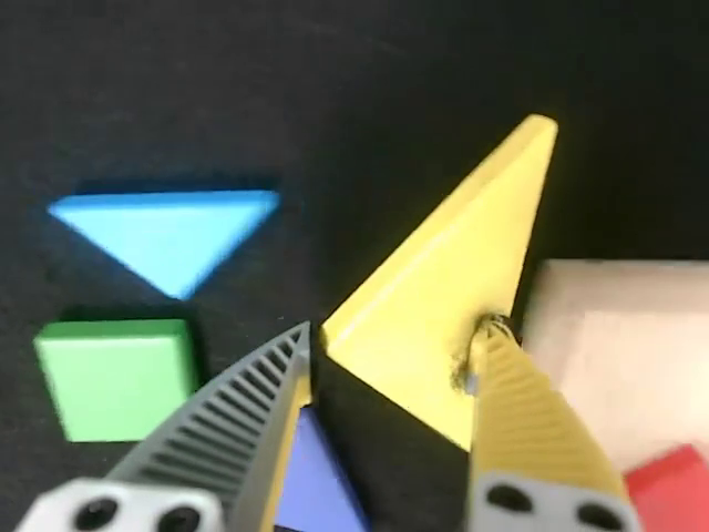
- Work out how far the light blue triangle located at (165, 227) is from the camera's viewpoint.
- 11 cm.
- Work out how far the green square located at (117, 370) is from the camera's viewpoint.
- 12 cm.
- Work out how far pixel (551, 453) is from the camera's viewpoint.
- 9 cm.
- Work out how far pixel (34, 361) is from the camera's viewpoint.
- 13 cm.
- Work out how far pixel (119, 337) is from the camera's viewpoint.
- 12 cm.
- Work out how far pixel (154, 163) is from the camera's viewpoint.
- 11 cm.
